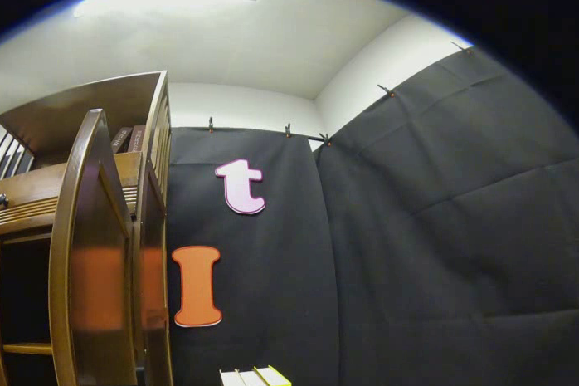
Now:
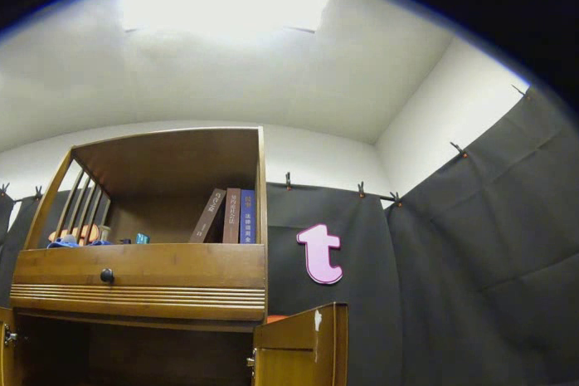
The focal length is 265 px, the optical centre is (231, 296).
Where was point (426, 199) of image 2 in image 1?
[354, 135]
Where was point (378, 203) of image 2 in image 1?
[306, 142]
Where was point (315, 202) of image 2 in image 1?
[237, 142]
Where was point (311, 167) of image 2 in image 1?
[244, 119]
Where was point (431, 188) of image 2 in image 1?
[359, 125]
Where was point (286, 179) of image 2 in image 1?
[209, 123]
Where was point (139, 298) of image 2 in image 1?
[27, 213]
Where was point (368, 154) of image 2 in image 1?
[307, 107]
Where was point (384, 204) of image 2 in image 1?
[313, 144]
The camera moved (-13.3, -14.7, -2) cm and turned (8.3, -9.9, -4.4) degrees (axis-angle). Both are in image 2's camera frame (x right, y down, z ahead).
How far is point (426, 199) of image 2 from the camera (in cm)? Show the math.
Same point in image 1: (354, 135)
Lens distortion: too large to triangulate
Depth by eye ≈ 92.5 cm
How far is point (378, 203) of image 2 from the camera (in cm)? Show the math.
Same point in image 1: (306, 142)
Lens distortion: too large to triangulate
Depth by eye ≈ 119.7 cm
